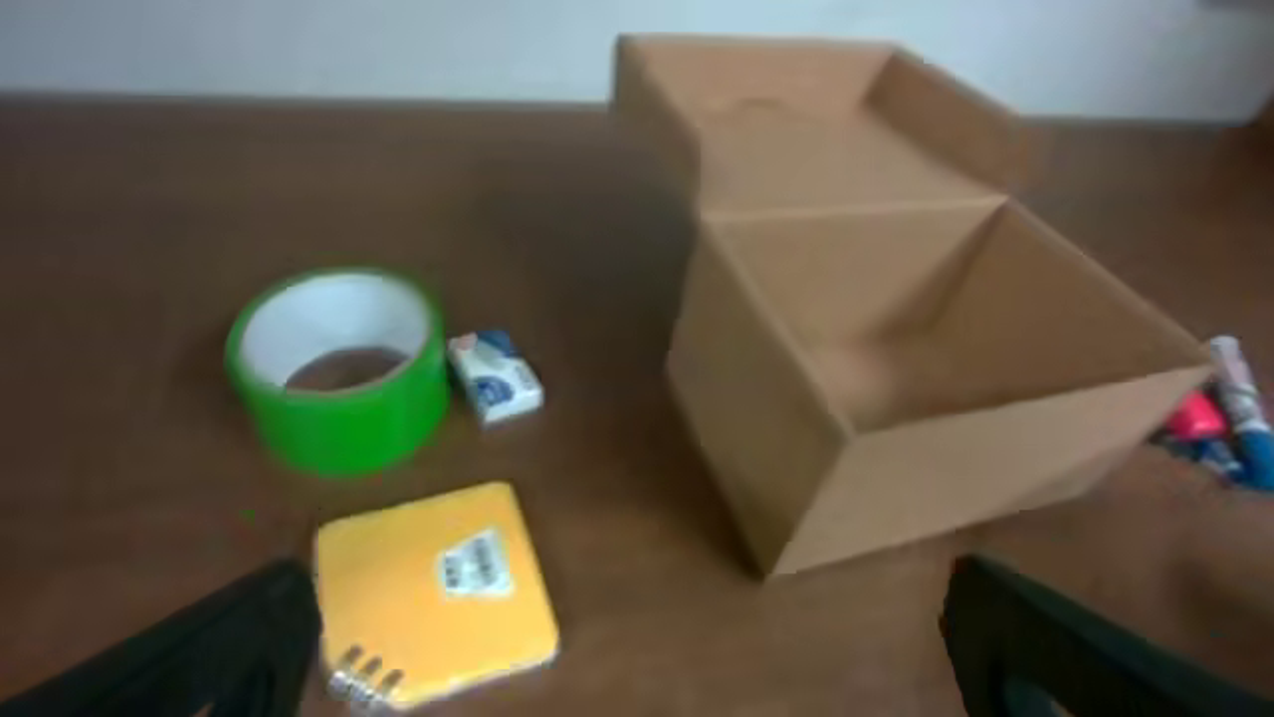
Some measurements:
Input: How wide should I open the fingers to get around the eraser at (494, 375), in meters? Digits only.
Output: 0.034
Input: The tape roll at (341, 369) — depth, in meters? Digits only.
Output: 0.336
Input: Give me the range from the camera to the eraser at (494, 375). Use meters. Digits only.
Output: 0.327
